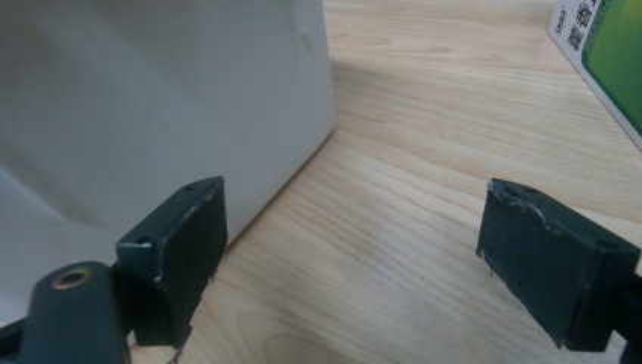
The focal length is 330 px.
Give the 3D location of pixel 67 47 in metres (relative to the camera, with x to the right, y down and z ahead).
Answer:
(-0.058, -0.031, 0.075)

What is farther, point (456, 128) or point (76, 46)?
point (456, 128)

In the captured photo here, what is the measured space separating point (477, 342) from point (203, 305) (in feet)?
0.334

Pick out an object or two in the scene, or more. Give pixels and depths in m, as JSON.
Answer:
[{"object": "white box wall", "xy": [152, 97], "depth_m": 0.095}]

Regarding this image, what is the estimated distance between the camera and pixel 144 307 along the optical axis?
0.211 ft

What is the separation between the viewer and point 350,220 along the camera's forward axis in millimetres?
149

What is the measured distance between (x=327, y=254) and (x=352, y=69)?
0.508 ft

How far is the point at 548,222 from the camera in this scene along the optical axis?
0.068 m

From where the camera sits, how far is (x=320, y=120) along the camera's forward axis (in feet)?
0.570

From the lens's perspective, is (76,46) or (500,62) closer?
(76,46)

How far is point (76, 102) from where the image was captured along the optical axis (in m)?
0.080

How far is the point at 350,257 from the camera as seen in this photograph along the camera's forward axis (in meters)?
0.136

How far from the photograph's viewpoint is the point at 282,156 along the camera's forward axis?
156mm

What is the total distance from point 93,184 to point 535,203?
0.365 feet

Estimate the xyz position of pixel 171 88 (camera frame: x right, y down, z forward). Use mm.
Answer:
(-45, -29, 100)

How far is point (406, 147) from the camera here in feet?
0.577

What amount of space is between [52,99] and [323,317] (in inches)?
4.10

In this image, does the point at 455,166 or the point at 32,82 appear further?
the point at 455,166
